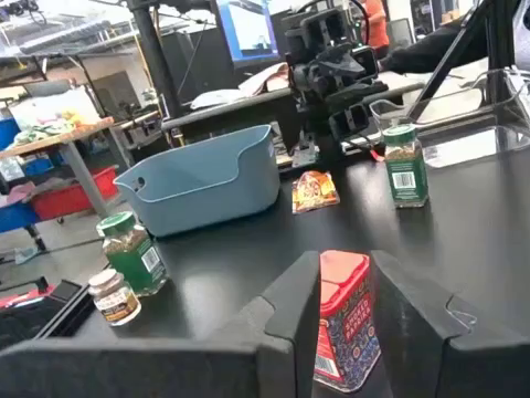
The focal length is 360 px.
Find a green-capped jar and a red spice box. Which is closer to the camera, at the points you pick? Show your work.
Green-capped jar: pixel (128, 249), depth: about 44.6 cm
Red spice box: pixel (347, 348), depth: about 24.4 cm
Comparison: 24.4 < 44.6
Closer to the camera: red spice box
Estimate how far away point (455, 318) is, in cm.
6.5
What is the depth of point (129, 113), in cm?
504.2
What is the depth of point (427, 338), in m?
0.062
